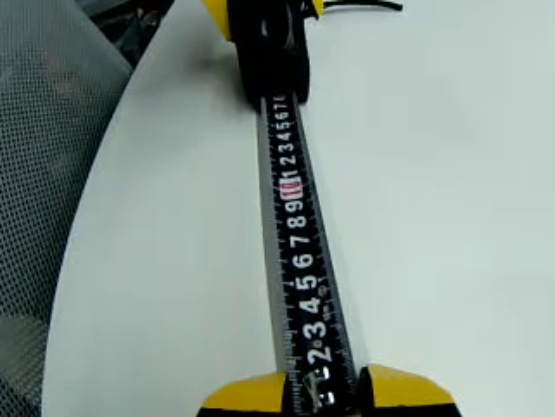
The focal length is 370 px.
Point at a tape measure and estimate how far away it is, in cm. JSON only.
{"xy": [308, 312], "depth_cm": 13.1}
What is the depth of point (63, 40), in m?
0.23
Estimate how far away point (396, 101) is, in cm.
23.3
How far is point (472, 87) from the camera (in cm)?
24.3
